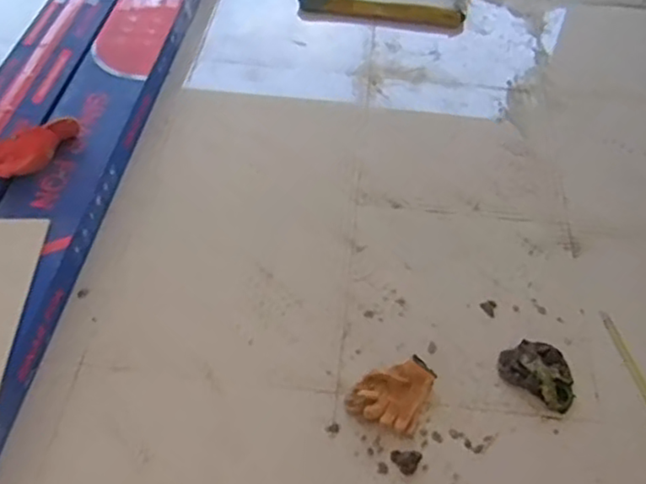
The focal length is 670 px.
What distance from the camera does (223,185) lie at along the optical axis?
6.332 ft

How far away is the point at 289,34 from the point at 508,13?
83.5cm

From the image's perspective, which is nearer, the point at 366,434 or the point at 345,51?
the point at 366,434

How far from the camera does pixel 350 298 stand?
1720 mm

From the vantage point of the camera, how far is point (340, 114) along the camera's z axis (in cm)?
212.5

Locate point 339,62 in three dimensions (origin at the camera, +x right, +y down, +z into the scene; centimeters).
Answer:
(5.7, -62.5, 234.2)

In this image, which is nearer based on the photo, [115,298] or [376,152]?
[115,298]

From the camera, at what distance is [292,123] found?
82.96 inches

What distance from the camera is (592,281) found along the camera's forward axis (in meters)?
1.777

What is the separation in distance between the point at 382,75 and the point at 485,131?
43.0cm

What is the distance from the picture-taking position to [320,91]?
7.573ft

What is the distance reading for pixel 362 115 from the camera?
2114 mm

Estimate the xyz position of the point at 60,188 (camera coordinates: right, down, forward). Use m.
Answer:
(-0.678, -0.138, 1.733)

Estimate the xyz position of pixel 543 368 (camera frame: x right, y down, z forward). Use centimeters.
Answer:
(50.6, 29.1, 154.2)

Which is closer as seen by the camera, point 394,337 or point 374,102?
point 394,337

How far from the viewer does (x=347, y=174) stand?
1.961m

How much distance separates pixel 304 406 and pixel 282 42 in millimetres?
1412

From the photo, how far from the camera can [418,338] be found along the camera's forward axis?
163.5cm

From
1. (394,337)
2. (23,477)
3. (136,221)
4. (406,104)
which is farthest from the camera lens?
(406,104)

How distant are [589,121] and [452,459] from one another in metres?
1.245

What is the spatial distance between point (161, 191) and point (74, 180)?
24.3 centimetres

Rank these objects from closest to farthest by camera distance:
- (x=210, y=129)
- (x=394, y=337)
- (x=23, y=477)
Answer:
(x=23, y=477) → (x=394, y=337) → (x=210, y=129)

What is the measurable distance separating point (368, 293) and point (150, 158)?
0.790 m
